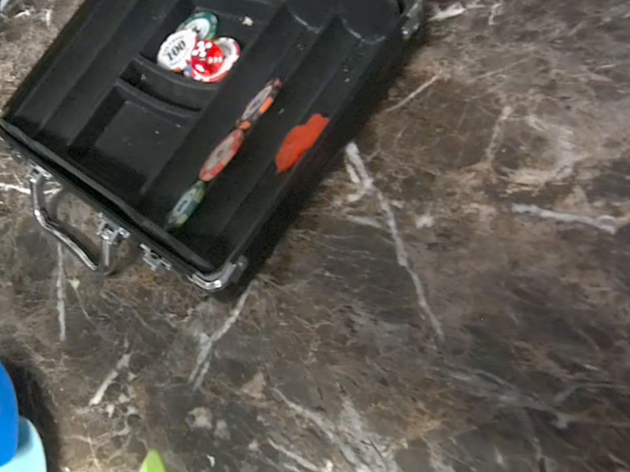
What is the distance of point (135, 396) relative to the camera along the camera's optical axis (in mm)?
284

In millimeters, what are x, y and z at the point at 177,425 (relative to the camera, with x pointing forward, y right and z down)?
(271, -80, 103)

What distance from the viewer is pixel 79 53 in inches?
16.67

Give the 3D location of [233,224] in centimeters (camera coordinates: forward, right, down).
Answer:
(29.7, -5.1, -0.6)

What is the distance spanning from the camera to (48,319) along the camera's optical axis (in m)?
0.32

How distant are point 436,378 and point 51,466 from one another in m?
0.23

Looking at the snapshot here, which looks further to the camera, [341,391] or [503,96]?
[503,96]

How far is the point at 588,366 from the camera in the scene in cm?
25.0

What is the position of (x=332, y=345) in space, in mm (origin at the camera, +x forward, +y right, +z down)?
(276, 7, 56)

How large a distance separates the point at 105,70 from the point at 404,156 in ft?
0.86

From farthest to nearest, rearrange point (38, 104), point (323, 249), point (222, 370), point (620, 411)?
point (38, 104) → point (323, 249) → point (222, 370) → point (620, 411)

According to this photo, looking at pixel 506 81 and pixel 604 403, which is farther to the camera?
pixel 506 81

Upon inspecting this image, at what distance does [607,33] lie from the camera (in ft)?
1.06

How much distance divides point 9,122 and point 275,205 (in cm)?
28.1

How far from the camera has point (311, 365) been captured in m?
0.27

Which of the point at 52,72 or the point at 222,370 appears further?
the point at 52,72

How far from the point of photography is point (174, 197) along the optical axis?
1.069 ft

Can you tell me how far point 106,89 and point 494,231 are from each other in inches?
12.21

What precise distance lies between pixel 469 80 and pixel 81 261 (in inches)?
11.01

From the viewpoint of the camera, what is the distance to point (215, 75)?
14.57 inches

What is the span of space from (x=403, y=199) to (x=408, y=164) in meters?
0.02

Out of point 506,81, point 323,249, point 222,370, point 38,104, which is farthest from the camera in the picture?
point 38,104

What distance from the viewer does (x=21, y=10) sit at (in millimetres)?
527
